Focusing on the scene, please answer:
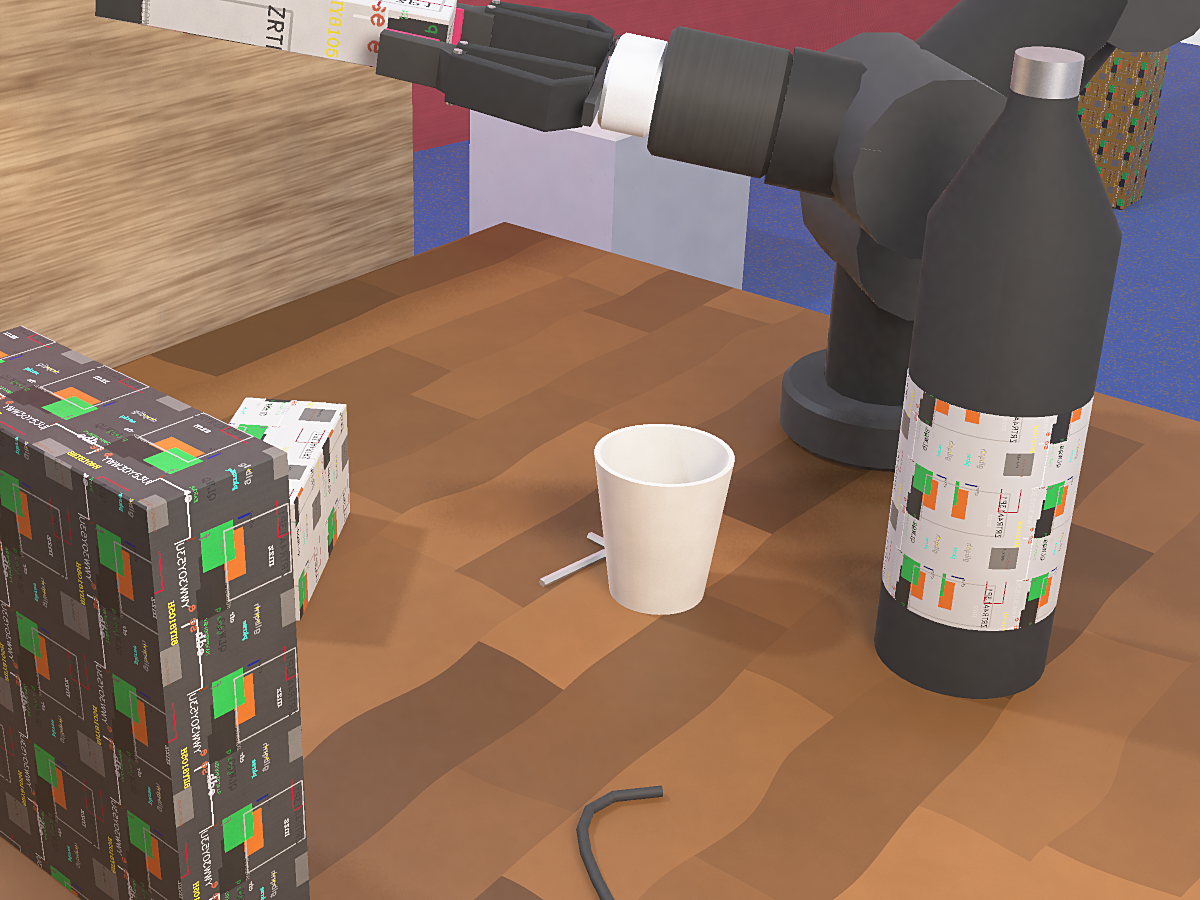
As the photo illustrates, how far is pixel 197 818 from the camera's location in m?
0.632

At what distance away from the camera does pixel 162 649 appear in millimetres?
592

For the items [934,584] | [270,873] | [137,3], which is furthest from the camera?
[137,3]

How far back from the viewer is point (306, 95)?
1.409 meters

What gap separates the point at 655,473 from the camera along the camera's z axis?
3.080ft

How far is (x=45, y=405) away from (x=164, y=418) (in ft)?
0.152

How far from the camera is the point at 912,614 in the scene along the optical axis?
850 millimetres

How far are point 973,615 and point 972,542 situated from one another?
40mm

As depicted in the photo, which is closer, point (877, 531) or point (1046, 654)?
point (1046, 654)

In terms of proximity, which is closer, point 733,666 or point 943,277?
point 943,277

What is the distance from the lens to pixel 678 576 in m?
0.901

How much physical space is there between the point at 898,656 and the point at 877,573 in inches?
4.01

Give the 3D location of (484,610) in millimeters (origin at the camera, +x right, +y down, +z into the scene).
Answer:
(-61, 85, 911)

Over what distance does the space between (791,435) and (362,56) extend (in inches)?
14.40

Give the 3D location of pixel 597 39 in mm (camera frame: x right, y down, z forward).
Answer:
(-1, -231, 965)

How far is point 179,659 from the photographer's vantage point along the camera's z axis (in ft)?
1.967

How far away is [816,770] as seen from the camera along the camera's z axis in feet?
2.611
